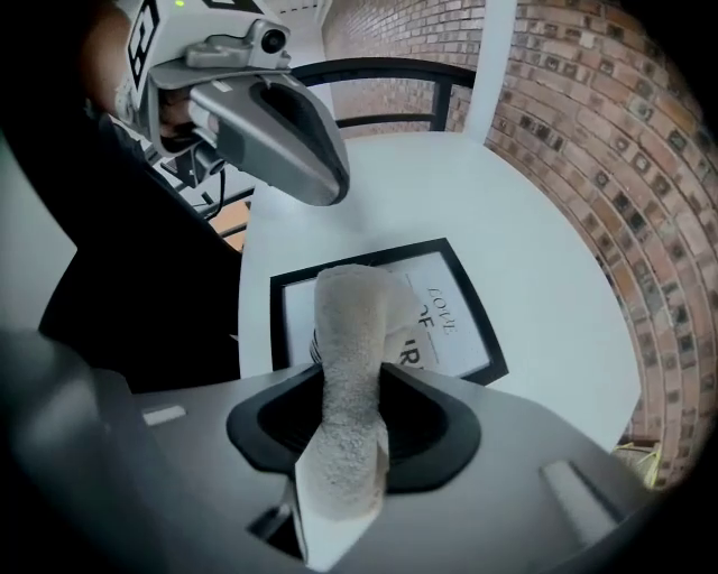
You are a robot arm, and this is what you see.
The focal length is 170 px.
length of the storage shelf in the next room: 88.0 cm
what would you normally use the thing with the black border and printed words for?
displaying a print or picture

i need the depth for the beige cloth at (349,370)
It's 93 millimetres away.

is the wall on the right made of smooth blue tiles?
no, the wall on the right is made of reddish brick.

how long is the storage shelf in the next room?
the storage shelf in the next room is 88.0 cm long.

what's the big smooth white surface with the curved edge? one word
table

What distance is the point at (406,348) from the camera at?
143 millimetres or so.

